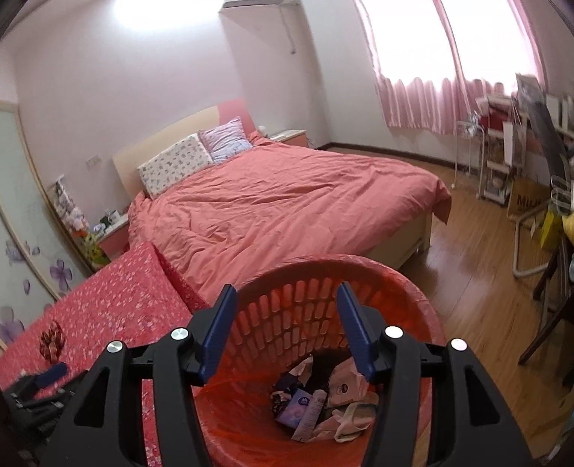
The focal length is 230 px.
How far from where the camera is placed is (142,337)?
242 mm

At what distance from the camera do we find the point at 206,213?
1.184m

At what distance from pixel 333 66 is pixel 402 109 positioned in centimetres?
105.3

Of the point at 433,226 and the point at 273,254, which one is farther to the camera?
the point at 433,226

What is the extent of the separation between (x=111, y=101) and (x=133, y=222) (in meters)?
1.304

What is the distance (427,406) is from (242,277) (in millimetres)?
604

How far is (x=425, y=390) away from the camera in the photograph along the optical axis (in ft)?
0.435

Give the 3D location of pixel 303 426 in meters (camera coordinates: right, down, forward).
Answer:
(0.026, 0.318, 0.284)

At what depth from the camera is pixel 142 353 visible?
69 millimetres

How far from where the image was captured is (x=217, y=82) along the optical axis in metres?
1.997

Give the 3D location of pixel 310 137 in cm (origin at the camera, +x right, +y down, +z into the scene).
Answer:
(31.3, -126.2, 286.4)

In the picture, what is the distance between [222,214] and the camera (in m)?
1.115

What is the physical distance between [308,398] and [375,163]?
1060 mm

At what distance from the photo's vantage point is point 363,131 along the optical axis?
2491mm

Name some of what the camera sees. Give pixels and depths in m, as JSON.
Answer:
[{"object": "orange basket", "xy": [420, 298], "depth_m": 0.200}]

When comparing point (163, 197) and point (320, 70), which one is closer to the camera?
point (163, 197)

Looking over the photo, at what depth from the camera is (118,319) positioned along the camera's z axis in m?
0.282
